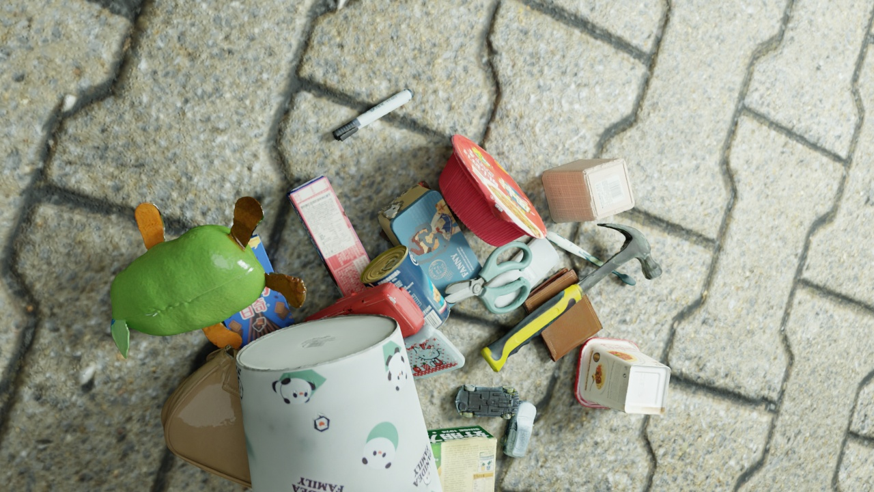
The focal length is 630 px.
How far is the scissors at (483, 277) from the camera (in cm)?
91.1
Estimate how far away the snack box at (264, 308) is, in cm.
84.5
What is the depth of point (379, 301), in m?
0.816
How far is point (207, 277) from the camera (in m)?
0.725
